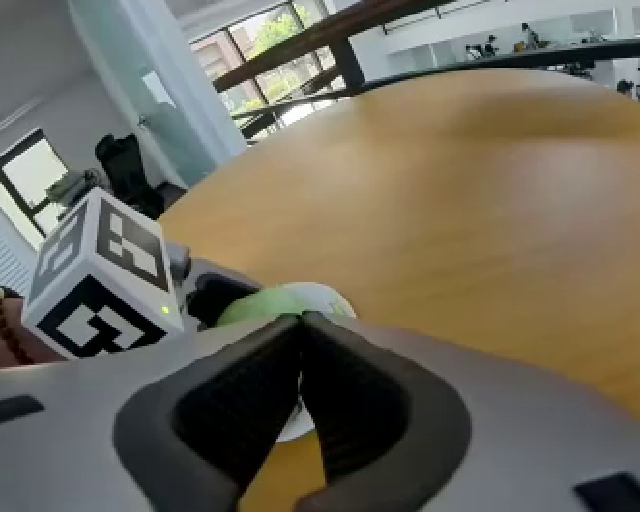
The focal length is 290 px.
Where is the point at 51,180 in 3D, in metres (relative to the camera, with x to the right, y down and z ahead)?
(-3.710, -0.775, 3.050)

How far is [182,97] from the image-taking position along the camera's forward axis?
43.18 inches

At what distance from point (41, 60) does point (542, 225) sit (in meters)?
4.797

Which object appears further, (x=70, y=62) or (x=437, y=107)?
(x=70, y=62)

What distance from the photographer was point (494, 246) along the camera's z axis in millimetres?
247

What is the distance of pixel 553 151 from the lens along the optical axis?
272 mm

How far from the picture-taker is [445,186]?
0.329 m

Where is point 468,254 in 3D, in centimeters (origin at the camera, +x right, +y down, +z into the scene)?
(13.4, 0.3, 25.6)

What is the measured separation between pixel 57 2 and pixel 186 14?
187.5 cm

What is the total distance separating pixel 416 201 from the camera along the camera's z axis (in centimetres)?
33.6

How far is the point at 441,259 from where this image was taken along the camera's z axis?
10.52 inches

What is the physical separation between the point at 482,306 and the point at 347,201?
0.234 m

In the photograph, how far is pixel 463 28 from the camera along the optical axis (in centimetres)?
424.5

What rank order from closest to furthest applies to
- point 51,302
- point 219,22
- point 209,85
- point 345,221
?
point 51,302 → point 345,221 → point 209,85 → point 219,22

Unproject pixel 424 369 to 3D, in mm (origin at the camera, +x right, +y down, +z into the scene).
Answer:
(25, 29, 73)

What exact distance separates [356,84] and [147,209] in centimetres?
195.6

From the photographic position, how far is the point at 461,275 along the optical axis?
247 millimetres

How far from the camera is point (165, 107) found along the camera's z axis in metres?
1.240

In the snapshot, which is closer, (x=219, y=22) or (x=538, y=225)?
(x=538, y=225)

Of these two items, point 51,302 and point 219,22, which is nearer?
point 51,302

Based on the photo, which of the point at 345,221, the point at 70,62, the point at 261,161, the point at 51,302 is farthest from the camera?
the point at 70,62

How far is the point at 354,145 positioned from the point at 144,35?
1.167m

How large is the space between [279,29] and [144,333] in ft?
19.648
